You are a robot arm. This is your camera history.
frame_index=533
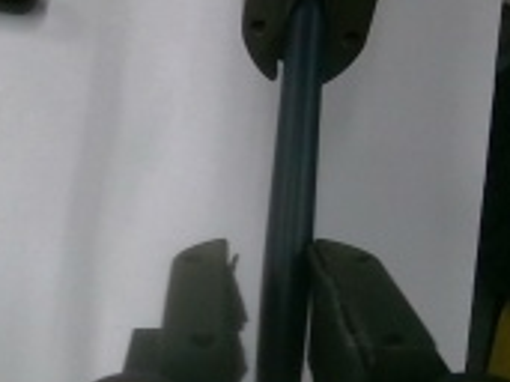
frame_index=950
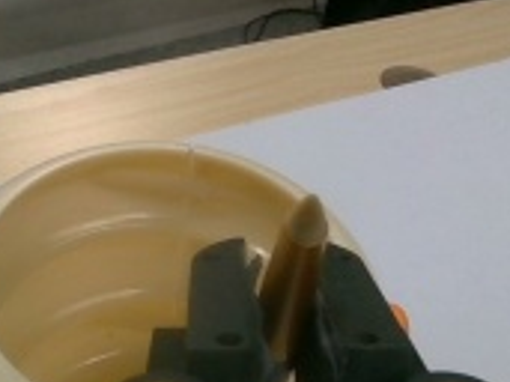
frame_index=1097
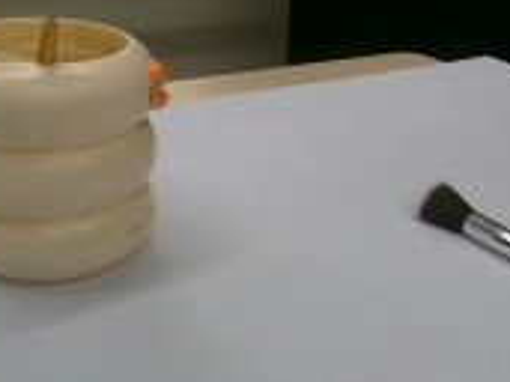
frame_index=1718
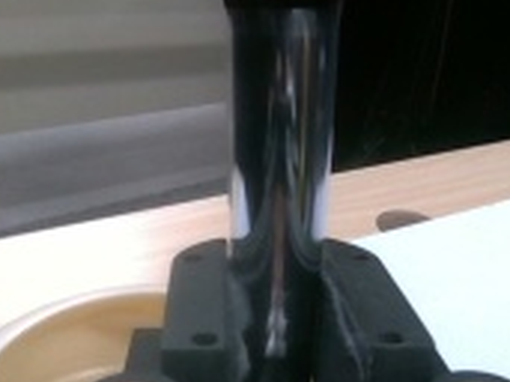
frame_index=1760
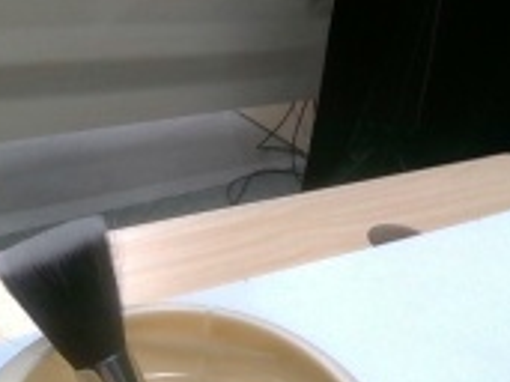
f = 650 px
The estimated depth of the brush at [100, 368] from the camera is 14.0 cm.
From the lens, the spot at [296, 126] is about 220.0 cm away.
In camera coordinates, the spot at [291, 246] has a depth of 43.7 cm.
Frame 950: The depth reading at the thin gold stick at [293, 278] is 8.9 cm.
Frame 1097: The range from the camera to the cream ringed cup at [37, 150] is 25.9 cm.
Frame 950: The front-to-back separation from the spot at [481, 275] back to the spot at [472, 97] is 12.0 cm.
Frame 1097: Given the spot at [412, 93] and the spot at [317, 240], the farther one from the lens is the spot at [412, 93].
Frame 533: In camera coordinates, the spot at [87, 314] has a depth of 15.9 cm.
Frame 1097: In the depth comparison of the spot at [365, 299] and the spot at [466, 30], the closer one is the spot at [365, 299].
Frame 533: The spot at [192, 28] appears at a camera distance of 18.8 cm.
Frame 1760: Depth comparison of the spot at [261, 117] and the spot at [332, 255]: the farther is the spot at [261, 117].
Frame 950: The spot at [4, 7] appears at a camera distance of 162.9 cm.
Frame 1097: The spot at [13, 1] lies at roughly 151.1 cm from the camera.
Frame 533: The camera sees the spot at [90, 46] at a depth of 18.0 cm.
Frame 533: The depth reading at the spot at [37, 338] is 15.5 cm.
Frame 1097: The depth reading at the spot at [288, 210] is 37.7 cm.
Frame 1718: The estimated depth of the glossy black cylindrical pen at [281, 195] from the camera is 8.5 cm.
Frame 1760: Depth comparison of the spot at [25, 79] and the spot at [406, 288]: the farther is the spot at [25, 79].
